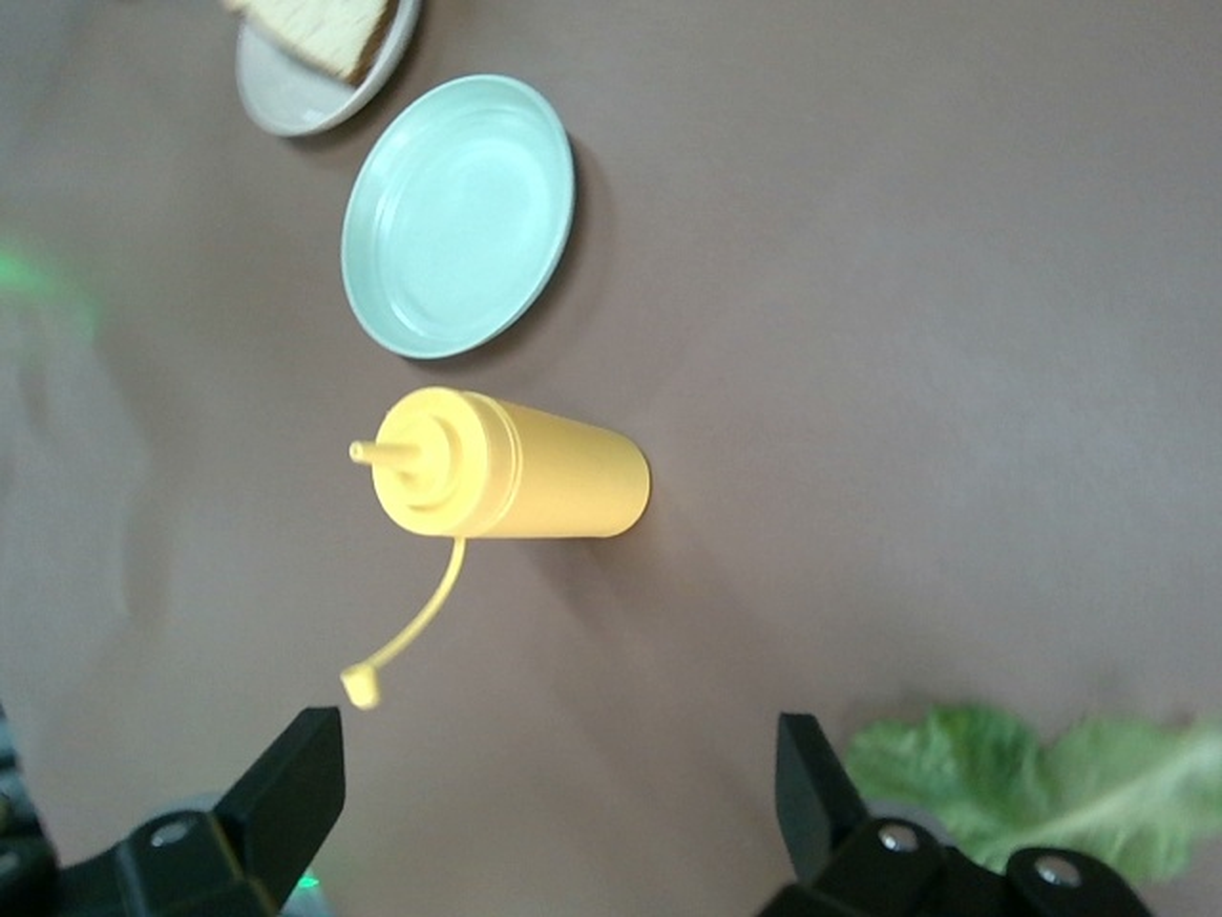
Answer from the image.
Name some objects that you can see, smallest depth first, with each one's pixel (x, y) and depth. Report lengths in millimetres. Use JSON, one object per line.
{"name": "yellow squeeze bottle", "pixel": [457, 465], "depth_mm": 294}
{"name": "green lettuce leaf", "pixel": [1135, 795], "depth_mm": 297}
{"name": "light blue plate", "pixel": [459, 216], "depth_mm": 524}
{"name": "white plate", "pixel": [281, 94], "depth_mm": 629}

